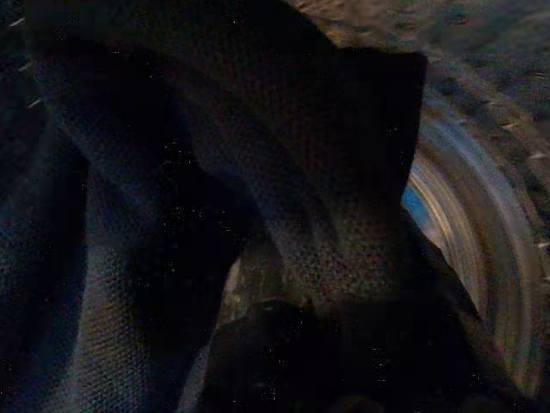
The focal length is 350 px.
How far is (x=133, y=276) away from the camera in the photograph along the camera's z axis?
0.204 ft

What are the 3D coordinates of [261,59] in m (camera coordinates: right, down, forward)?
(-0.002, -0.022, 0.051)

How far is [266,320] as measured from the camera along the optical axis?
0.060 m

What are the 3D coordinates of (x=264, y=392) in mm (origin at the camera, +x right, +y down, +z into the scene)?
(-2, 28, 53)

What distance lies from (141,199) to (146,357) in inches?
1.15

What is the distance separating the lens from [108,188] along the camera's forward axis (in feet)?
0.199

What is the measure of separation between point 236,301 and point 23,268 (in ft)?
0.141

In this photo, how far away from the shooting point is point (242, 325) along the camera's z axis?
0.201ft

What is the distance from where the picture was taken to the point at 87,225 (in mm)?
62

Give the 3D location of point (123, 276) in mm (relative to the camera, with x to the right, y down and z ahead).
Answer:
(-27, 12, 62)

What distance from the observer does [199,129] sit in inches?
2.38

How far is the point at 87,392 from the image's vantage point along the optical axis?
0.064 meters

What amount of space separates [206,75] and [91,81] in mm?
20

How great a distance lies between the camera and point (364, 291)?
0.180 ft

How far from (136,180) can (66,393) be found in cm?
4.4

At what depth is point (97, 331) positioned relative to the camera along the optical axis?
62 millimetres

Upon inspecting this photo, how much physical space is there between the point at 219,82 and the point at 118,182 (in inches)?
0.99

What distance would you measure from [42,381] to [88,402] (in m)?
0.015
